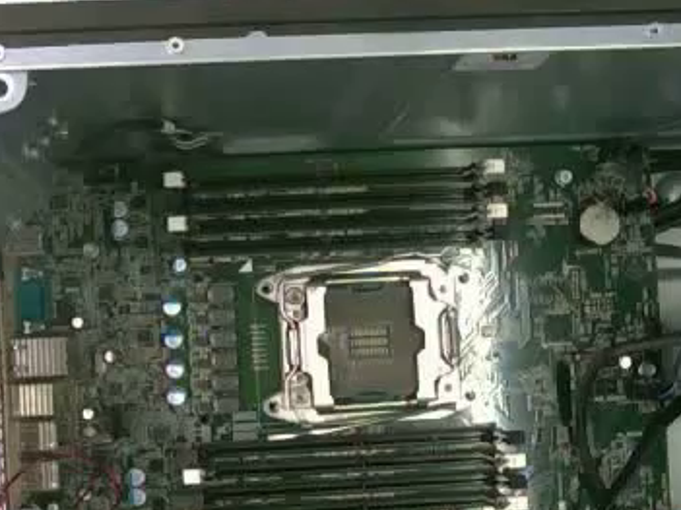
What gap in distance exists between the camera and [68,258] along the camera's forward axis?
1.140 ft

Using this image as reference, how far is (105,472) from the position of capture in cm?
33.8

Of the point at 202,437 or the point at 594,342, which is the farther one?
the point at 594,342

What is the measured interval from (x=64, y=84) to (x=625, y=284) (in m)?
0.281

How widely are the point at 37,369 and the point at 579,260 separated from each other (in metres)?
0.258

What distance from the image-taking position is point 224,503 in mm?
344

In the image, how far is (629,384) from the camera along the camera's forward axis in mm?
381

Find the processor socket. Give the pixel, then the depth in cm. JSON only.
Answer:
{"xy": [367, 338], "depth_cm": 36.3}

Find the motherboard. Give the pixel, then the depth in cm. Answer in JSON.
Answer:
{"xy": [101, 415], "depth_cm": 34.0}

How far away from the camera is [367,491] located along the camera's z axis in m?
0.356

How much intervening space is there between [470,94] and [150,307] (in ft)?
0.550

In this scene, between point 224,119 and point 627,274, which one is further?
point 627,274

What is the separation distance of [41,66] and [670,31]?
0.181m

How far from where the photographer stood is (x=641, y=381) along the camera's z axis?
1.254 feet

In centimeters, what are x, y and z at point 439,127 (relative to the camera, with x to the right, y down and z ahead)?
(4.2, -5.6, 35.2)

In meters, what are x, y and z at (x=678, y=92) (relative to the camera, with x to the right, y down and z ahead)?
(0.128, -0.062, 0.318)

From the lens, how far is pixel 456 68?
275 mm

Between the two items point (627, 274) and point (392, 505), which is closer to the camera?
point (392, 505)

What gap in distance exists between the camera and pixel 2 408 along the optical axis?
30.1 cm
